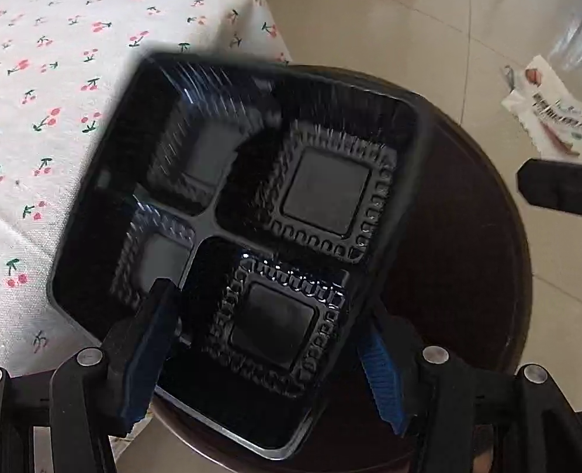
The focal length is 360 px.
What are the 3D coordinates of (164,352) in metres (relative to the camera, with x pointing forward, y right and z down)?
(0.095, -0.035, 0.034)

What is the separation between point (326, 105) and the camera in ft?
0.326

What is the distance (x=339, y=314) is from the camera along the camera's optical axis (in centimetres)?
10.2

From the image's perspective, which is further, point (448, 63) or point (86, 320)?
point (448, 63)

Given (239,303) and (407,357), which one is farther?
(239,303)

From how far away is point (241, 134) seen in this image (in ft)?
0.376

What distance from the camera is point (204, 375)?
112 millimetres

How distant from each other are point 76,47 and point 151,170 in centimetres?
14.5

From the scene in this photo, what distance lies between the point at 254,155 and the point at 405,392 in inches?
3.23

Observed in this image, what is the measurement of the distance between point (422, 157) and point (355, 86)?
26 mm

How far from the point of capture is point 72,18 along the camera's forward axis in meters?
0.194

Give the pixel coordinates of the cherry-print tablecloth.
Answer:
[13,128]

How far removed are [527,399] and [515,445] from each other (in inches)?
0.42

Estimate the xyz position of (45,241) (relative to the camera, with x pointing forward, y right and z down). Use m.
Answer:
(0.131, -0.107, 0.005)

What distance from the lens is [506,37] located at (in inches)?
30.43

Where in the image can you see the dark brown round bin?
[474, 244]

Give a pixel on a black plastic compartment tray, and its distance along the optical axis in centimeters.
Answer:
(264,233), 11.0 centimeters

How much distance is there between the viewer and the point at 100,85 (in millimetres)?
168

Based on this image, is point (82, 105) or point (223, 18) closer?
point (82, 105)

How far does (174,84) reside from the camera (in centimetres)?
11.9
